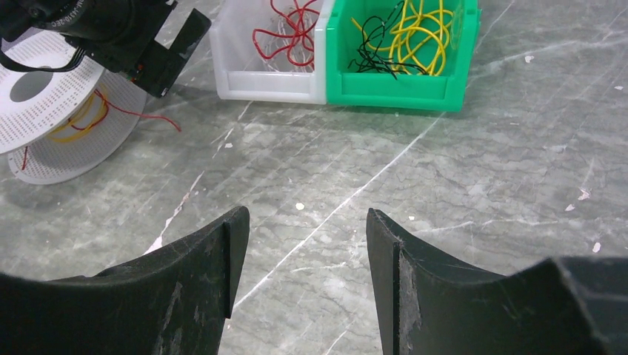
Operator: teleop check: sideways distance from claw to the white perforated spool at (31, 117) in m?
Robot: 0.297 m to the left.
Operator: Give me the side offset to the white bin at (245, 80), measured from the fingertips. Measure in m.
Robot: 0.071 m to the left.
Operator: Work out how far the white perforated spool at (31, 117) is from the camera's viewpoint. Measure in m.
Robot: Approximately 0.332 m.
